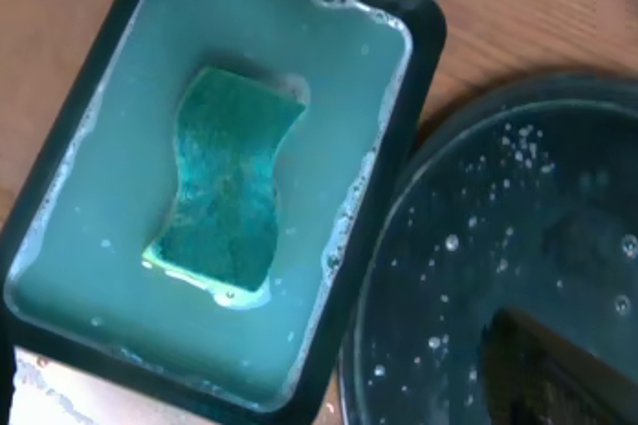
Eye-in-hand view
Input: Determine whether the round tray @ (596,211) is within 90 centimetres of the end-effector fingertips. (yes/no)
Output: Yes.
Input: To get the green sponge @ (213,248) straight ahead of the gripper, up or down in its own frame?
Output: Down.
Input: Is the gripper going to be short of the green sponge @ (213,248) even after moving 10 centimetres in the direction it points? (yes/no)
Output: Yes.
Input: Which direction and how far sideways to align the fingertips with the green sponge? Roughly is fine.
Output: Left by 2 centimetres.
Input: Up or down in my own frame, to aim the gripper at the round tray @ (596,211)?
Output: Down.
